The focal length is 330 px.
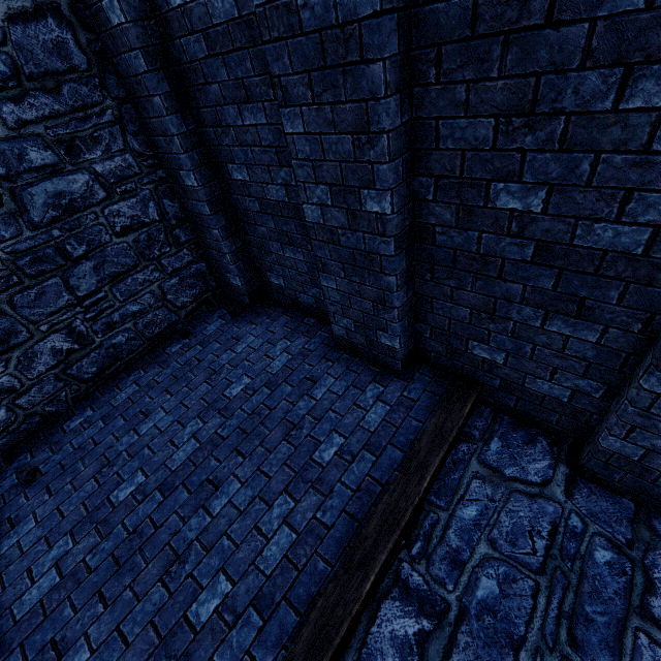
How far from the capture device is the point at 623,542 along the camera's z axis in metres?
2.62

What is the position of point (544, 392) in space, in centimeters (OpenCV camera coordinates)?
(197, 58, 304)

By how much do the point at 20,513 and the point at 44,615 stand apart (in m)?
1.20

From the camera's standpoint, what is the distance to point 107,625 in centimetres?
258

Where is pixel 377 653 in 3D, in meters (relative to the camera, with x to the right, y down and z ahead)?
(0.34, 2.36, 2.41)

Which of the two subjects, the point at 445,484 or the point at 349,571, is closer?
the point at 349,571

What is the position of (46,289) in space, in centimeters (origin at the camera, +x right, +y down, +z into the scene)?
(-325, -47, 379)

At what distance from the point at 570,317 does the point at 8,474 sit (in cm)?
592

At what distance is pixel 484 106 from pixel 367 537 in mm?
3139

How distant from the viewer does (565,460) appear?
3137 mm

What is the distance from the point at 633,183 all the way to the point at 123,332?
537 cm

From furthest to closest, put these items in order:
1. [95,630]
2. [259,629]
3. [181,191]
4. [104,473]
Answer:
1. [181,191]
2. [104,473]
3. [95,630]
4. [259,629]

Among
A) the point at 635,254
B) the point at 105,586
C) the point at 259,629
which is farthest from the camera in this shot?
the point at 105,586

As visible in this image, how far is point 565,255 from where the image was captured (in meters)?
2.22

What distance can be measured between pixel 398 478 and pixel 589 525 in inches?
62.4

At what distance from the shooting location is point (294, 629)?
2357mm

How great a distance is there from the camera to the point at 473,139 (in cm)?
214

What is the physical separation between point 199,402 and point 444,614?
3.20 m

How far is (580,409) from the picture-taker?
2.91 m

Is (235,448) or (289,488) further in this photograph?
(235,448)

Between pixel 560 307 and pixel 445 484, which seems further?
pixel 445 484

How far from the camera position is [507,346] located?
9.78 ft

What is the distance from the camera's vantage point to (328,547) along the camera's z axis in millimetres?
2689
